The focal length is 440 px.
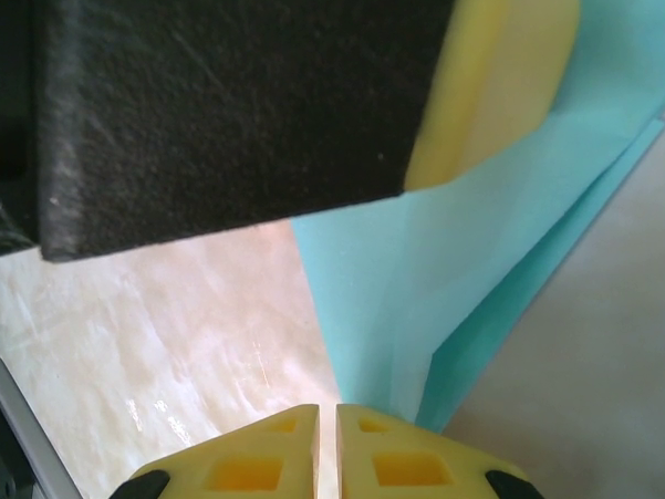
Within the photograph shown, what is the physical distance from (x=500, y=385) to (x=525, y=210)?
33 millimetres

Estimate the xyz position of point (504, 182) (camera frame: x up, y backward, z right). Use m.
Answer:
(0.011, -0.074, 0.029)

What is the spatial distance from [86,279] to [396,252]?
0.145 m

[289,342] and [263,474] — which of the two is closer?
[263,474]

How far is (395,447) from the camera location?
70mm

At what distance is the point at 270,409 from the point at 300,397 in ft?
0.043

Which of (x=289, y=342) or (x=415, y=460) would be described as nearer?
(x=415, y=460)

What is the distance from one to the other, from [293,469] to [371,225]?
0.156 feet

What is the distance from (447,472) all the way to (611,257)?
42 mm

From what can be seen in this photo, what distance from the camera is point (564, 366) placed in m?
0.073

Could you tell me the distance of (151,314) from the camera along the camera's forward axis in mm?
149

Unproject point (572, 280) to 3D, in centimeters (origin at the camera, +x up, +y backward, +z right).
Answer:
(-0.5, -7.1, 3.9)

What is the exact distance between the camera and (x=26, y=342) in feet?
0.749

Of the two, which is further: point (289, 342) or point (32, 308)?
point (32, 308)

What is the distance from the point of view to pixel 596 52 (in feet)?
0.213

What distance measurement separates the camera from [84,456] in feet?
0.654

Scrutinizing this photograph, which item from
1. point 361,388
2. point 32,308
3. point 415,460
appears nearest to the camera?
point 415,460

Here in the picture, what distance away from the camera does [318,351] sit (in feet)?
0.347

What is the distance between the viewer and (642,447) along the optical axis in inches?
2.65

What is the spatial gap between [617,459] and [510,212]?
4.4 centimetres

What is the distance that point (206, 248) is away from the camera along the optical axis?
127 mm

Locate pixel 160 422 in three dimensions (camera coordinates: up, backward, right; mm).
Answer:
(-62, -154, -62)

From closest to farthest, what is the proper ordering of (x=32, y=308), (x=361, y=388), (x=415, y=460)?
(x=415, y=460)
(x=361, y=388)
(x=32, y=308)
